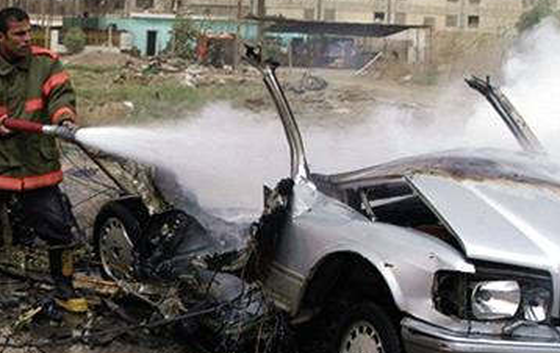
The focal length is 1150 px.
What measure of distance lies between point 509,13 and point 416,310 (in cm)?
7586

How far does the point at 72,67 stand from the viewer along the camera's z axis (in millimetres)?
51418

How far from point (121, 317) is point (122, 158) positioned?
3.58 ft

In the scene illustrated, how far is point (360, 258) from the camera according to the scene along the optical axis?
18.0 ft

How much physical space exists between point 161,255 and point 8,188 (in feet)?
3.48

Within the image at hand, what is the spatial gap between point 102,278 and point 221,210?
40.4 inches

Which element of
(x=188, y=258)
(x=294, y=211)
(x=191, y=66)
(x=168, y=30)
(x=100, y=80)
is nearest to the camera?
(x=294, y=211)

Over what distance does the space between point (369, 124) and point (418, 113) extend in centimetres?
171

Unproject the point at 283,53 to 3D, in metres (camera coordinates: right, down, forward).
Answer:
(0.20, -5.99, 56.71)

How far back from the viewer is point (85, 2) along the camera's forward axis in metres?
78.7

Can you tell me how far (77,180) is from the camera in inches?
380

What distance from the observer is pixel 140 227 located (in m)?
7.80

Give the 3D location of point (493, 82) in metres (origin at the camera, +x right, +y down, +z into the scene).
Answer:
(1.44, -0.64, 7.77)

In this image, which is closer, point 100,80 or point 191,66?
point 100,80

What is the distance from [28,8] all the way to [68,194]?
67471 millimetres

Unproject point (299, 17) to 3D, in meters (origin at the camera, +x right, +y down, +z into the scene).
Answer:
(1.36, -10.93, 80.12)

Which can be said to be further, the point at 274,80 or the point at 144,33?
the point at 144,33

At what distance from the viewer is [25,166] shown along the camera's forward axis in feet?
24.0

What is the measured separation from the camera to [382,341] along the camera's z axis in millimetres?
5239

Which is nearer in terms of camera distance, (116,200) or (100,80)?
(116,200)

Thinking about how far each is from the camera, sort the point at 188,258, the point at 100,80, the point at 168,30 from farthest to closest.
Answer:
the point at 168,30 > the point at 100,80 > the point at 188,258

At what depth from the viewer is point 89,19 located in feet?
241

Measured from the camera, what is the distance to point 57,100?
23.9 feet
